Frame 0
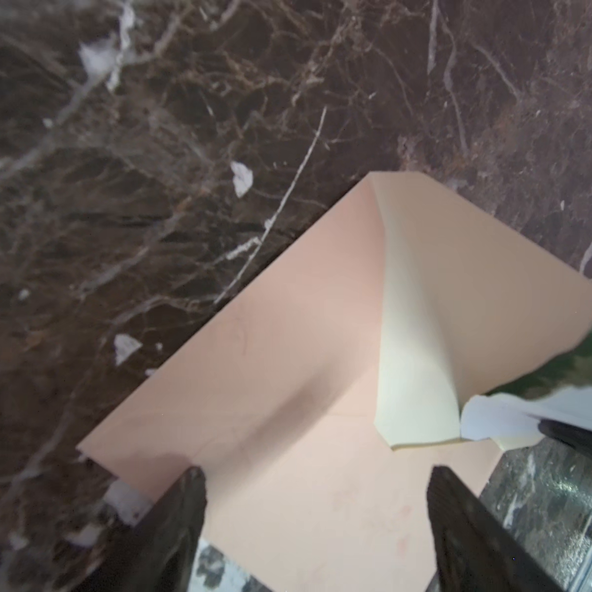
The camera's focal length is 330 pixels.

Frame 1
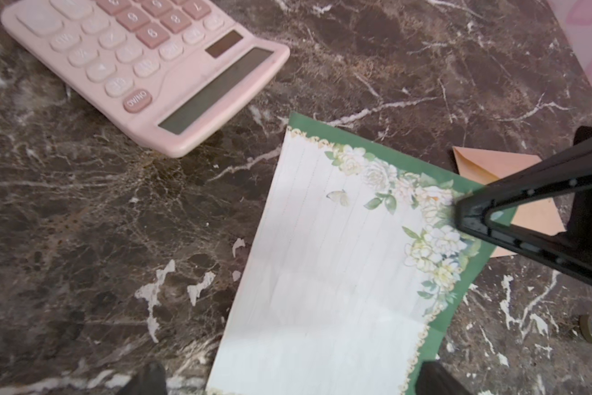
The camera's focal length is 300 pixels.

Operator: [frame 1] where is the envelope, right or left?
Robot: Right.
